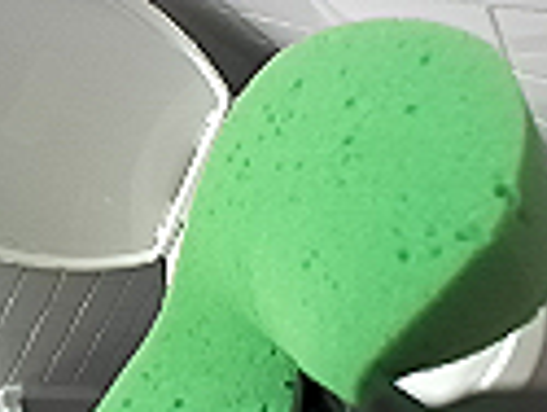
camera proximity the spot at pixel x=67, y=256 vs the spot at pixel x=24, y=278 = The spot at pixel x=67, y=256
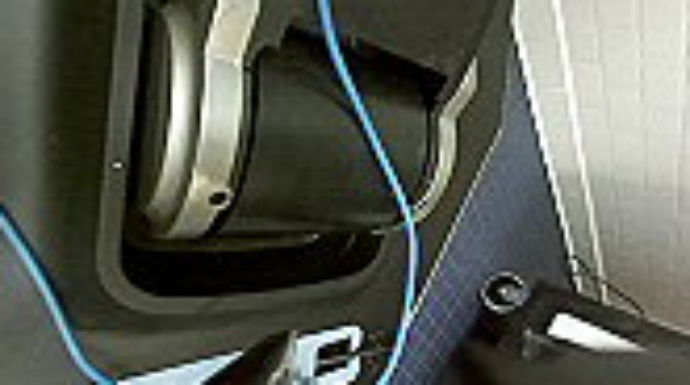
camera proximity the spot at pixel x=194, y=345 vs the spot at pixel x=35, y=127 = The spot at pixel x=35, y=127
